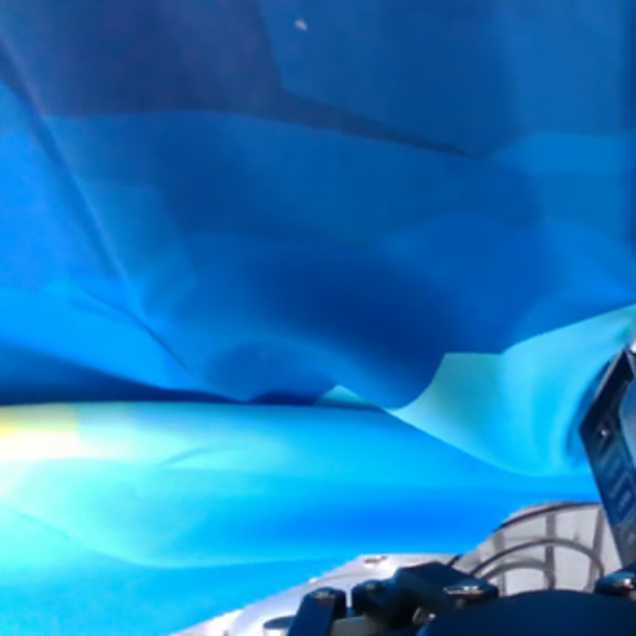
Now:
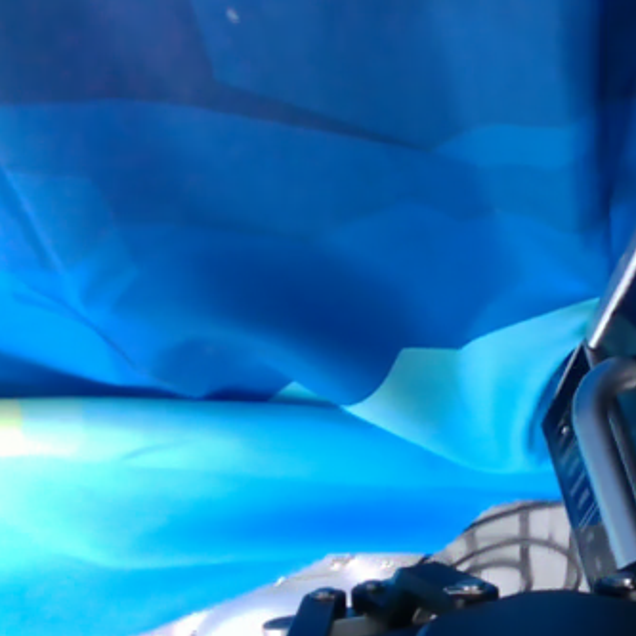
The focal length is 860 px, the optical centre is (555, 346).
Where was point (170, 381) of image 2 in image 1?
[219, 384]
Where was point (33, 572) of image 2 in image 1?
[72, 571]
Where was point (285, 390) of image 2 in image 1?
[330, 393]
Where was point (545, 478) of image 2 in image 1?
[582, 480]
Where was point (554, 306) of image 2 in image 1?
[595, 312]
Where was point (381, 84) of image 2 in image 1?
[440, 94]
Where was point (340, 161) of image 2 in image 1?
[396, 169]
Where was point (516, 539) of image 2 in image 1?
[542, 540]
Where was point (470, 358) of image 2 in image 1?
[512, 362]
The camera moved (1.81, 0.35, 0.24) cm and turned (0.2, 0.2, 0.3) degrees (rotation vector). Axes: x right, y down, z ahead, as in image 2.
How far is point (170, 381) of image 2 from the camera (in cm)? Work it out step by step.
Match in image 1: (219, 384)
Lens distortion: small
Without the rotation = (219, 384) rotated by (-0.2, -0.2, -0.3) degrees = (216, 389)
Disparity in x = 216 - 170 = 46 px
Pixels from centre = 216 - 555 = -339 px
Depth = (focal length * move right - pixels from centre * move ahead) / disparity = (860 * 1.81 - (-339) * 0.24) / 46 = (1556.6 - (-81.36)) / 46 = 1637.96 / 46 = 35.6 cm
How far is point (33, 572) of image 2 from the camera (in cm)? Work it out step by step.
Match in image 1: (72, 571)
Lens distortion: small
Without the rotation = (72, 571) rotated by (-0.2, -0.2, -0.3) degrees = (69, 577)
Disparity in x = 69 - 33 = 36 px
Pixels from centre = 69 - 555 = -486 px
Depth = (focal length * move right - pixels from centre * move ahead) / disparity = (860 * 1.81 - (-486) * 0.24) / 36 = (1556.6 - (-116.64)) / 36 = 1673.24 / 36 = 46.5 cm
